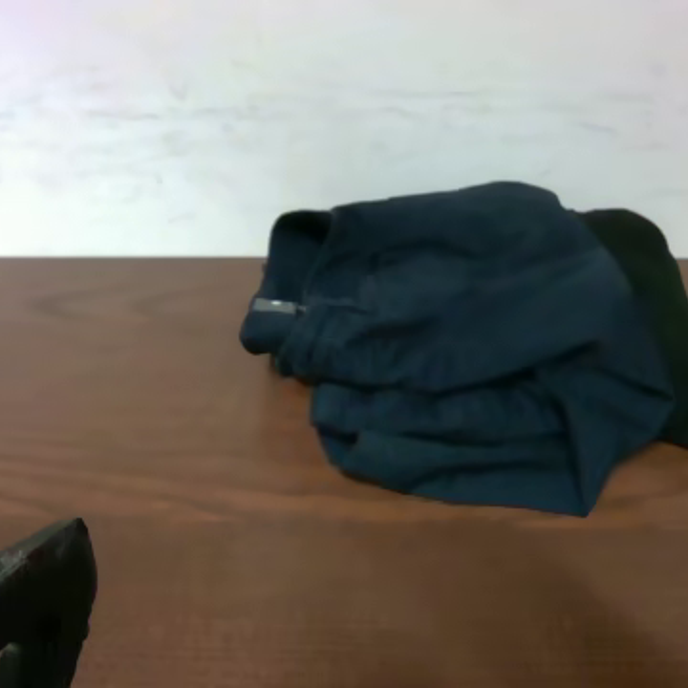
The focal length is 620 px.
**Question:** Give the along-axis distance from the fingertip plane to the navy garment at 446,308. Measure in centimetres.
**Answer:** 30

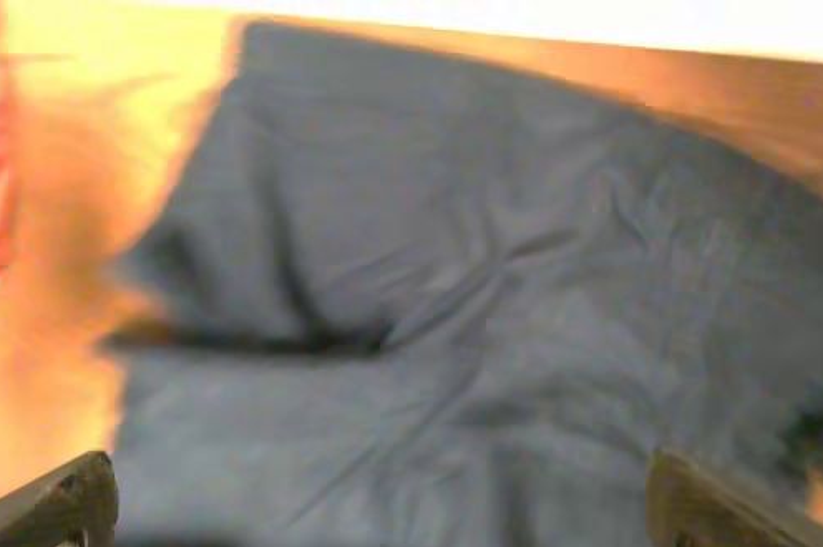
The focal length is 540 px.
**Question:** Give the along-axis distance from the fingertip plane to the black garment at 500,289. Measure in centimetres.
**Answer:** 27

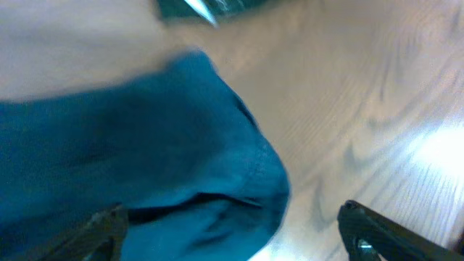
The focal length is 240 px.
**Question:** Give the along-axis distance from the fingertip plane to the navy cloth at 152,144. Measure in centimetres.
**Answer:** 17

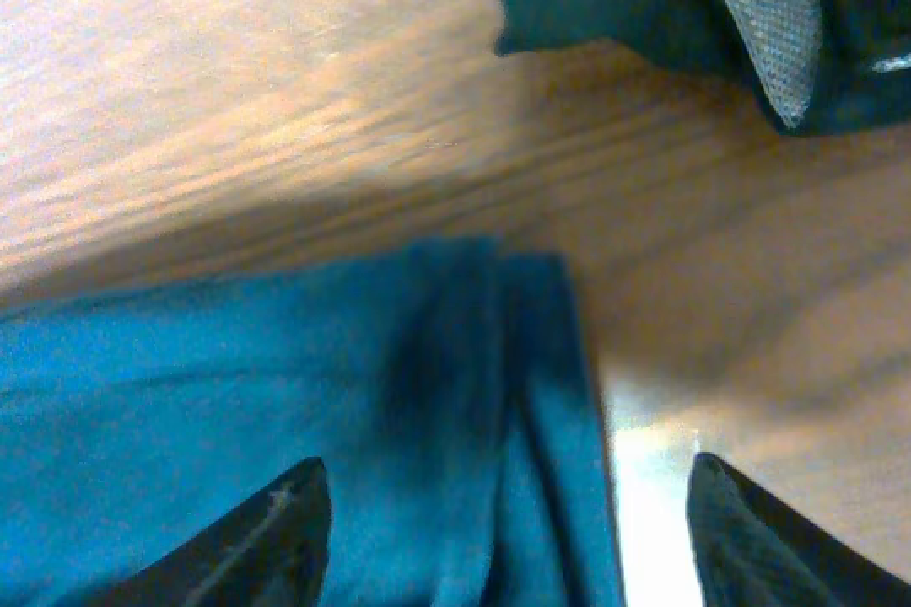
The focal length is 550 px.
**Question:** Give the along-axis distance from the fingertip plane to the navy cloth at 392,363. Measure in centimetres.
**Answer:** 6

